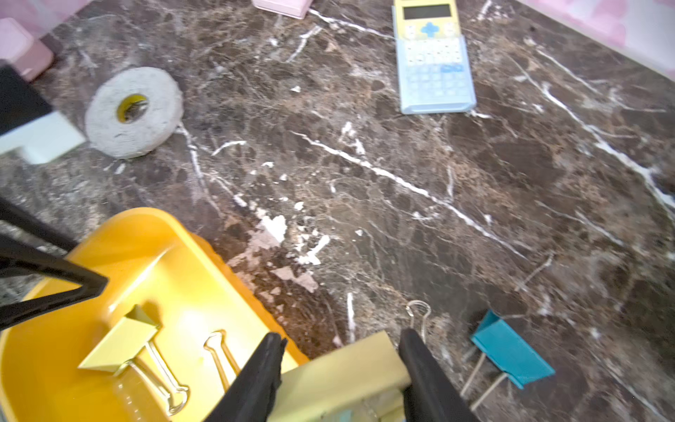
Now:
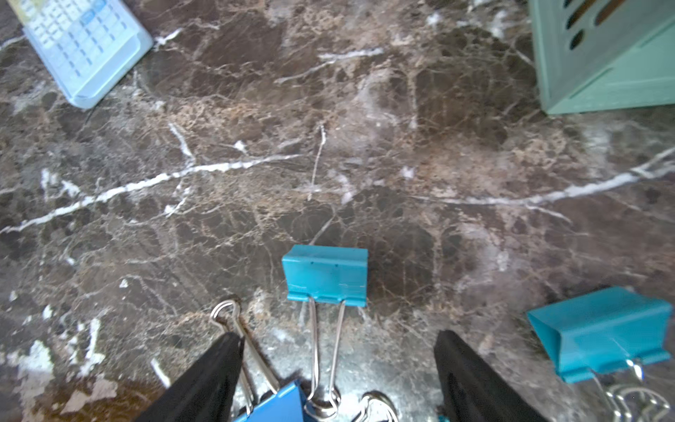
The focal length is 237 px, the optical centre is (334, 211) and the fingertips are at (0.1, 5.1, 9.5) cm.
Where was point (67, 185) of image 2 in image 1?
[358, 144]
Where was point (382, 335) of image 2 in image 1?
[515, 416]
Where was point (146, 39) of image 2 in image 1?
[469, 107]
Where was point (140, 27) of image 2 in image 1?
[475, 102]
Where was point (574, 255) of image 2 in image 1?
out of view
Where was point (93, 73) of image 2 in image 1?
[429, 102]
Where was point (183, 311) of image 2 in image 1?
[388, 282]
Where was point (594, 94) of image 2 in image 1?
out of view
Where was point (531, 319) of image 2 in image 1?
out of view
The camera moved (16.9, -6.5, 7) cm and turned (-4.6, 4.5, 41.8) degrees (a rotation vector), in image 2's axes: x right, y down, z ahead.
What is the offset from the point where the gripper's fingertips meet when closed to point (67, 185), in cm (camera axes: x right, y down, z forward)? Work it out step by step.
Same point in image 1: (358, 144)
Lens distortion: small
Corrected for the turn = (358, 144) rotated by (4.6, -4.5, -41.8) degrees = (282, 132)
Disparity in x = 282 − 67 = 215 px
Pixels from centre = 282 − 334 = -52 px
Depth = (focal length × move right − pixels from centre × move ahead) / disparity = (237 × 16.9 − (-52) × 7) / 215 = (4005.3 − (-364)) / 215 = 4369.3 / 215 = 20.3 cm
Right of the camera ≈ -23.0 cm
Down from the camera ≈ -2.1 cm
From the fingertips = (right, down, depth) − fingertips = (-23.0, -2.1, 20.3) − (0.1, 5.1, 9.5) = (-23.1, -7.2, 10.8) cm
Between the fingers? no
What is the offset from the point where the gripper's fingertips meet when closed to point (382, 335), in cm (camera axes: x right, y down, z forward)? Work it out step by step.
Same point in image 1: (515, 416)
Lens distortion: small
Corrected for the turn = (515, 416) rotated by (4.6, -4.5, -41.8) degrees = (555, 229)
Disparity in x = 555 − 382 = 173 px
Pixels from centre = 555 − 334 = 221 px
Depth = (focal length × move right − pixels from centre × move ahead) / disparity = (237 × 16.9 − 221 × 7) / 173 = (4005.3 − 1547) / 173 = 2458.3 / 173 = 14.2 cm
Right of the camera ≈ 2.9 cm
Down from the camera ≈ 6.9 cm
From the fingertips = (right, down, depth) − fingertips = (2.9, 6.9, 14.2) − (0.1, 5.1, 9.5) = (2.8, 1.8, 4.7) cm
Between the fingers? no
